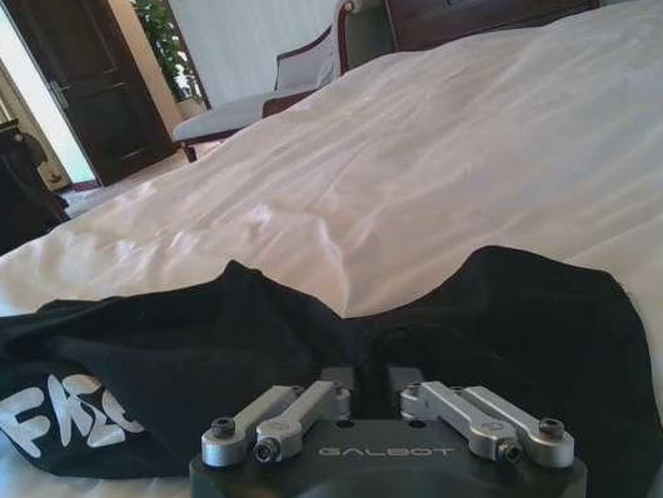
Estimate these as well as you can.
> How much extra depth does the spot at pixel (x=249, y=69) have over the spot at pixel (x=302, y=209)?
3.58 m
> Is the distance from the camera to the spot at pixel (x=38, y=223) smaller than the distance from the camera to the spot at pixel (x=205, y=83)? Yes or no?
yes
> quick q: the spot at pixel (x=61, y=378) farther from cam than the spot at pixel (x=101, y=3)? Yes or no?
no
> For this image, determine the depth of the spot at pixel (x=511, y=76).
0.84 m
> In three-dimensional space, how far apart are the spot at pixel (x=61, y=378) and the spot at pixel (x=101, y=3)?
5.14 m
